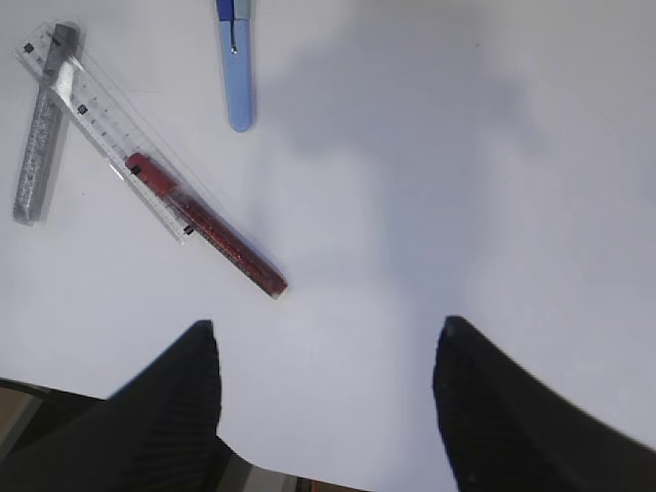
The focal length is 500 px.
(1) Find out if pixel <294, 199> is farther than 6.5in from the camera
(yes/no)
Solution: yes
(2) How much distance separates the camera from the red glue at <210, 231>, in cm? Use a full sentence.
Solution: In this image, the depth of the red glue at <210, 231> is roughly 32.3cm.
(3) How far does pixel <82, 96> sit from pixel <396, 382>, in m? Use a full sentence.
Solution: The real-world distance between pixel <396, 382> and pixel <82, 96> is approximately 0.278m.
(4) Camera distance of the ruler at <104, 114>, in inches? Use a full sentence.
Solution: From where the picture was taken, the ruler at <104, 114> is about 12.9in away.
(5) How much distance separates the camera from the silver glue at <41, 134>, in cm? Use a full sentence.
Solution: In this image, the depth of the silver glue at <41, 134> is roughly 32.4cm.
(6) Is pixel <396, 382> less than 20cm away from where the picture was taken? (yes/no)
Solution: no
